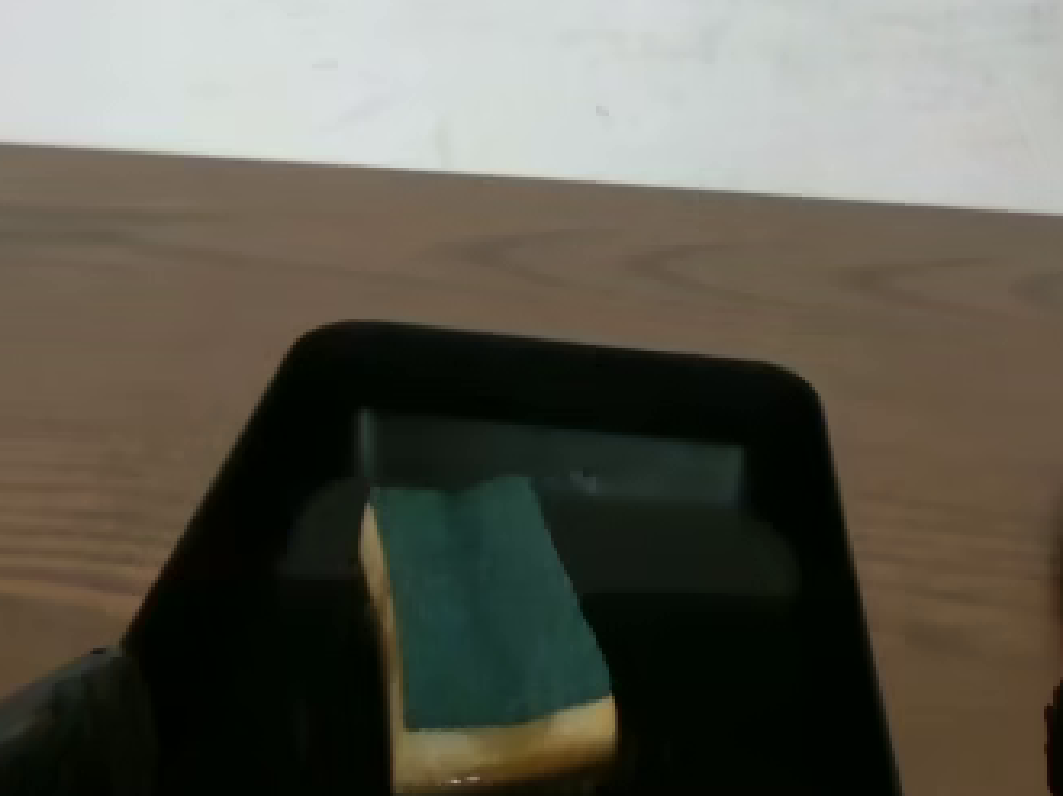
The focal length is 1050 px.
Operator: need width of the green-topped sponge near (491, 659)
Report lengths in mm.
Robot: 52 millimetres or so.
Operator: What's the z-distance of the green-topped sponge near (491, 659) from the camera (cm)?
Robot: I'd say 26.7 centimetres.
